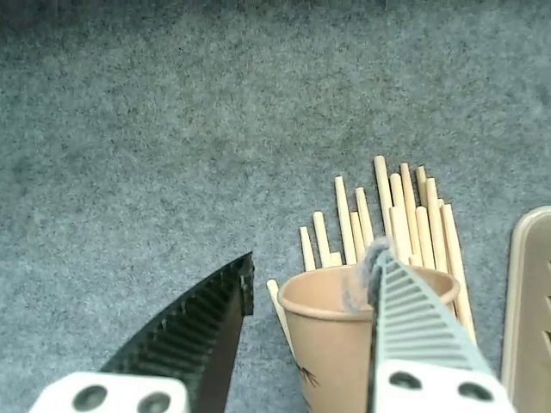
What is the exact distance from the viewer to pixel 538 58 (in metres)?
0.203

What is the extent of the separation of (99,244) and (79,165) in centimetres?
4.7

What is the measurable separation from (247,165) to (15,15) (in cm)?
16.5

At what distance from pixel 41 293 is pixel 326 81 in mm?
202

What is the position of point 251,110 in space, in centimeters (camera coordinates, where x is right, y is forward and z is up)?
(-1.3, 21.5, 5.3)

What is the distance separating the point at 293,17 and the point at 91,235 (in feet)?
0.544

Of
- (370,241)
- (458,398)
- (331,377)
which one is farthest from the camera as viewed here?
(370,241)

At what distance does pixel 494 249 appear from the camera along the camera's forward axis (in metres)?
0.205

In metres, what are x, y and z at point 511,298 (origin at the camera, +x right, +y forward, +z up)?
(0.123, 0.203, -0.048)

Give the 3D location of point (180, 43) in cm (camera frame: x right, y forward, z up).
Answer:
(-5.3, 21.8, 9.1)

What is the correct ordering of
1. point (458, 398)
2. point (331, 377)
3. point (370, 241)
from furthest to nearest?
1. point (370, 241)
2. point (331, 377)
3. point (458, 398)

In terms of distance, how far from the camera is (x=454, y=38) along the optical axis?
0.206m

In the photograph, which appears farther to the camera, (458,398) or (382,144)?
(382,144)

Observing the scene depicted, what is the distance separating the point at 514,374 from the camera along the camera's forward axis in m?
0.203

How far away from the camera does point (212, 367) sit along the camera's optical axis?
9.1 centimetres

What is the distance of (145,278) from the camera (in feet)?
0.721

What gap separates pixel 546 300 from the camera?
0.651 ft

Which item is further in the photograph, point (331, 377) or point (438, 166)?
point (438, 166)

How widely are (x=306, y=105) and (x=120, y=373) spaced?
167mm

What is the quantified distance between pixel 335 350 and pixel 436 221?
101 mm

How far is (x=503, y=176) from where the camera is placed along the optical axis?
0.671 ft

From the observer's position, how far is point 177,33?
218 mm
